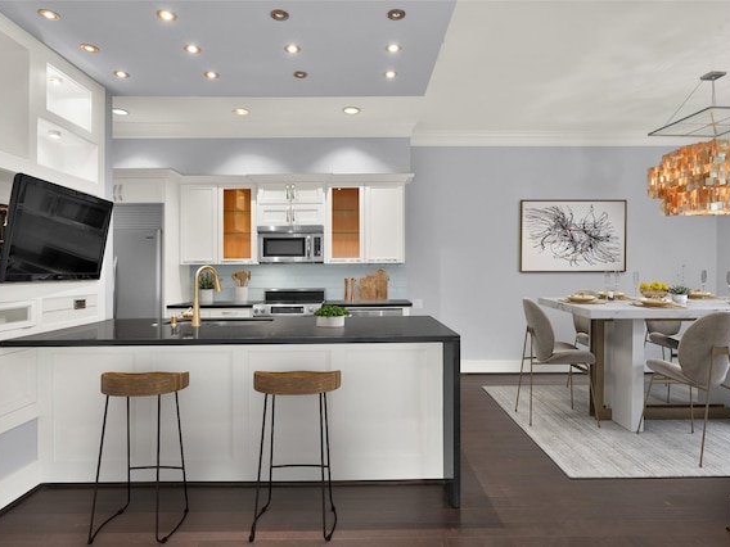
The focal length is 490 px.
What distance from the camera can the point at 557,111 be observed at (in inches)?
208

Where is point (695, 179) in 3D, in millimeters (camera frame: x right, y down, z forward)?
(2741, -783, 4149)

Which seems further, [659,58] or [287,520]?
[659,58]

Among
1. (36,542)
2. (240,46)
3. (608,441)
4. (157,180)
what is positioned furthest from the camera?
(157,180)

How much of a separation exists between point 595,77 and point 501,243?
7.33ft

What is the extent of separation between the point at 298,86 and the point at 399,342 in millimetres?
2036

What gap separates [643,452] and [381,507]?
2038 millimetres

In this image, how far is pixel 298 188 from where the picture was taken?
5439 mm

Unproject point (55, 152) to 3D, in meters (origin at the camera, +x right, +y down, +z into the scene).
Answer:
(-2.15, -0.84, 3.39)

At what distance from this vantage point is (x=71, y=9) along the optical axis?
2505mm

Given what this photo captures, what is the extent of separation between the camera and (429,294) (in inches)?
240

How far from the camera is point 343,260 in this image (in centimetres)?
552

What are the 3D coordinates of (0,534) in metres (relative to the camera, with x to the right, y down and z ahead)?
(-1.81, 1.30, 2.41)

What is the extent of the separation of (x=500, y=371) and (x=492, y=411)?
5.55 ft

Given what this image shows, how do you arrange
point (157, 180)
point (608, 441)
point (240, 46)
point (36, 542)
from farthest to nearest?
1. point (157, 180)
2. point (608, 441)
3. point (240, 46)
4. point (36, 542)

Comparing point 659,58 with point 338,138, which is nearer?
point 659,58

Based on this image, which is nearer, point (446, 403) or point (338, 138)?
point (446, 403)

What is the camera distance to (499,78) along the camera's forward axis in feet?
14.5

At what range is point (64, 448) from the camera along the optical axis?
2900 millimetres

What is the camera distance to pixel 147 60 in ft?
10.1

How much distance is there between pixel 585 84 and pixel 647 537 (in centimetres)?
374

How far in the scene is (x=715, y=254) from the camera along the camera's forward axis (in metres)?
6.21

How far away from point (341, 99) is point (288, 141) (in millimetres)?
1186
